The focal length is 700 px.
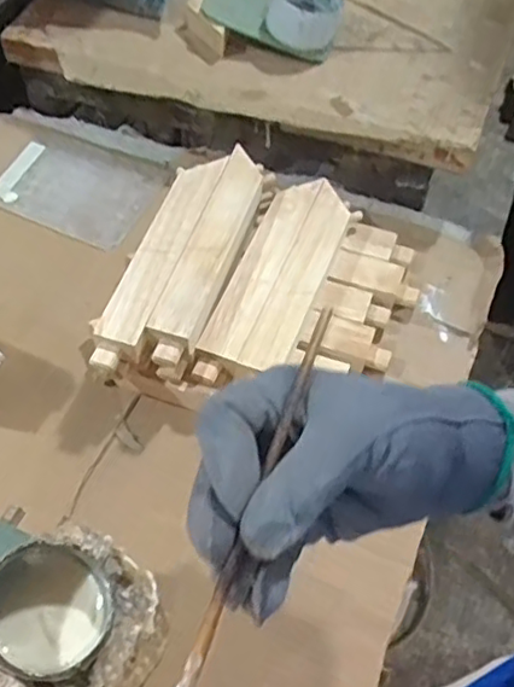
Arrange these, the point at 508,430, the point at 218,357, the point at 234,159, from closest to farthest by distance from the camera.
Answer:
the point at 508,430 → the point at 218,357 → the point at 234,159

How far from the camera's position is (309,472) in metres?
0.249

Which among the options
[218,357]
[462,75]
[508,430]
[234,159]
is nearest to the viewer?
[508,430]

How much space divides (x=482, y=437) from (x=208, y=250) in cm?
46.1

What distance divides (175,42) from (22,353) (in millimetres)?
466

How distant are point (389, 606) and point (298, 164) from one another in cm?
58.1

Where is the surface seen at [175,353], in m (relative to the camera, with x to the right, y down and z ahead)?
(-0.076, 0.009, 0.647)

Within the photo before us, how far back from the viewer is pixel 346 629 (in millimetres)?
590

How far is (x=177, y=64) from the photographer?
909 millimetres

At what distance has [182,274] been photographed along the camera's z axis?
0.688 metres

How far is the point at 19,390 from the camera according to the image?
71.3 centimetres

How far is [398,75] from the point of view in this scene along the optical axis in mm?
881

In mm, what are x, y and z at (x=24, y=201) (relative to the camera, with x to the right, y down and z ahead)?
(-295, -180, 882)

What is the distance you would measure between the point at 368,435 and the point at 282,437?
0.033 meters

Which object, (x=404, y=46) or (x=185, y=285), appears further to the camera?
(x=404, y=46)

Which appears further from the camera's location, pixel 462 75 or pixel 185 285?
pixel 462 75

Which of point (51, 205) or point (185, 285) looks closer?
point (185, 285)

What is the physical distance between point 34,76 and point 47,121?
0.203 ft

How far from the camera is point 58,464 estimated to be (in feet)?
2.144

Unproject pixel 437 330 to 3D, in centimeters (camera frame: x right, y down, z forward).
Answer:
(19.4, -1.3, 76.8)

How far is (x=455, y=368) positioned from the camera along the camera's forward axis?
0.748m

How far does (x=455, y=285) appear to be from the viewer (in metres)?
0.806

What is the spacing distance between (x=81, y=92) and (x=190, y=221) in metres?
0.342
